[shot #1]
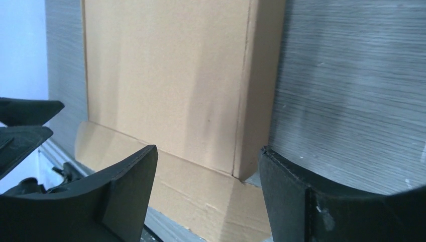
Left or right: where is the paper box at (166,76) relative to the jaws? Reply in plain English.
Easy: left.
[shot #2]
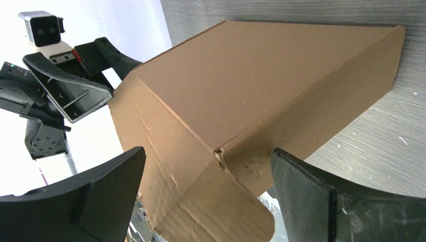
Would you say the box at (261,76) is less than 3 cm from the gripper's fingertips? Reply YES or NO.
NO
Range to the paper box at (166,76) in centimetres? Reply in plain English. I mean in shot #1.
The paper box at (166,76) sits about 21.5 cm away.
